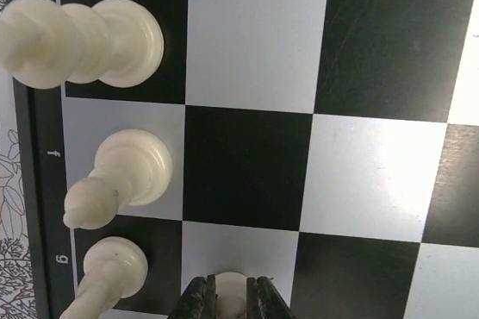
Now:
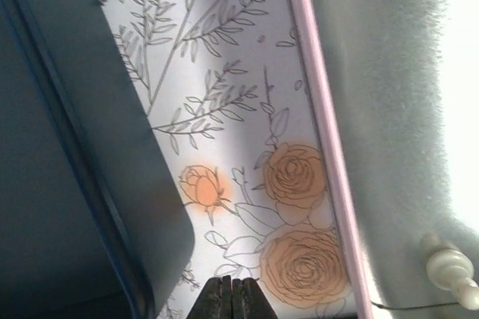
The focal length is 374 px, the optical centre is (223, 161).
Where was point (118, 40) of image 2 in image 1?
out of view
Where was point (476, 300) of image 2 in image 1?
out of view
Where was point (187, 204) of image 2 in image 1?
out of view
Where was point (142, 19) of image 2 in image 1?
out of view
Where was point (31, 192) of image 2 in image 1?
out of view
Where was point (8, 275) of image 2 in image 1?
out of view
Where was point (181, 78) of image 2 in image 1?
out of view
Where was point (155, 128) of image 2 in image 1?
out of view
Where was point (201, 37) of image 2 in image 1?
out of view
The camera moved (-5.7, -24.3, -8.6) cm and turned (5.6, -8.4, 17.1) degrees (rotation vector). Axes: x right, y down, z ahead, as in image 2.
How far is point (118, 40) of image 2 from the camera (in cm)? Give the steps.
Match in image 1: out of view, so can't triangulate
Estimated depth ≈ 15.4 cm
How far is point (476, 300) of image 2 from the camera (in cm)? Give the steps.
Match in image 1: out of view, so can't triangulate
Estimated depth ≈ 12.0 cm
